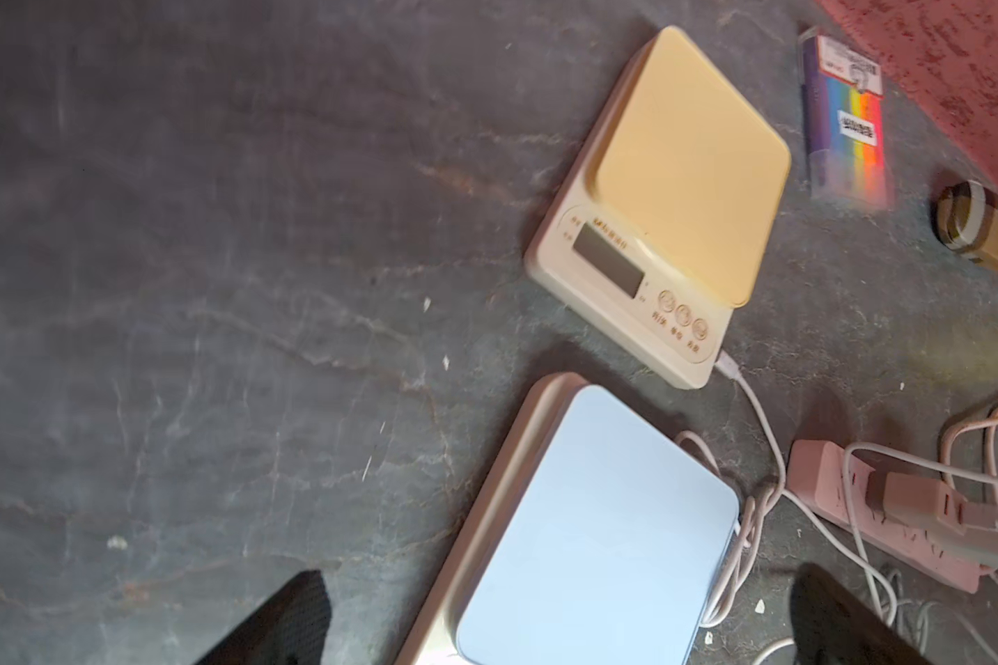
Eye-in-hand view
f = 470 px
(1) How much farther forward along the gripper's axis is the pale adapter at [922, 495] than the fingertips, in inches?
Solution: 6.6 inches
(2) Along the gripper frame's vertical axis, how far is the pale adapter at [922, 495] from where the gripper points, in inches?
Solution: 5.8 inches down
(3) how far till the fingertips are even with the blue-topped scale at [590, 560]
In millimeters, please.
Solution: 91 millimeters
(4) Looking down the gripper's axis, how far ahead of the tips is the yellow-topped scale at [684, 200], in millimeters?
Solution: 216 millimeters
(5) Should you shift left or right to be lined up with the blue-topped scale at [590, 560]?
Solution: right
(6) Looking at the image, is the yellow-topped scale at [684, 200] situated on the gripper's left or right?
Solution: right
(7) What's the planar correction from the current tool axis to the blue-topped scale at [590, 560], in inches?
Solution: 0.6 inches right / 4.3 inches down
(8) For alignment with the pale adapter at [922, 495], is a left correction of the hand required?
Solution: nope
